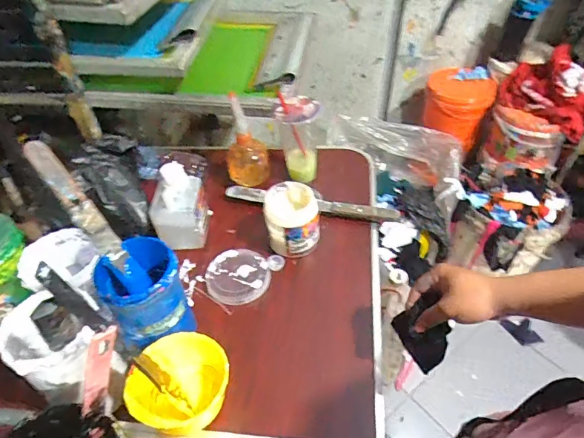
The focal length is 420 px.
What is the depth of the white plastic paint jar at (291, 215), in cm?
68.8
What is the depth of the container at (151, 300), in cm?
55.2
